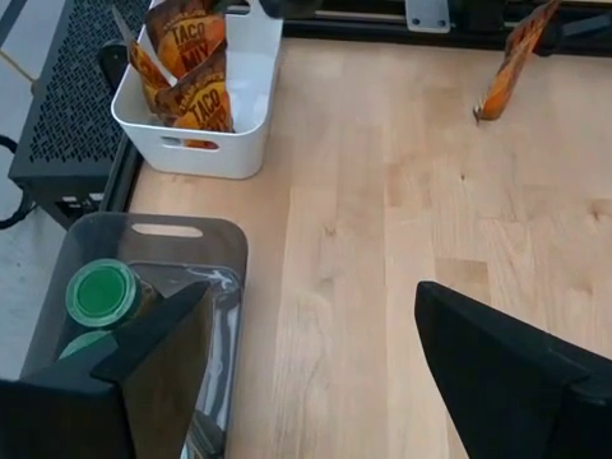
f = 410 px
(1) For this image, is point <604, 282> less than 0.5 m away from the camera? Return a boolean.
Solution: True
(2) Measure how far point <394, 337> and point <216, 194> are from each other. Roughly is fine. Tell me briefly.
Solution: About 0.22 m, straight-line.
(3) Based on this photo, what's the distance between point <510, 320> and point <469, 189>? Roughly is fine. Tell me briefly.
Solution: That's roughly 0.37 m.
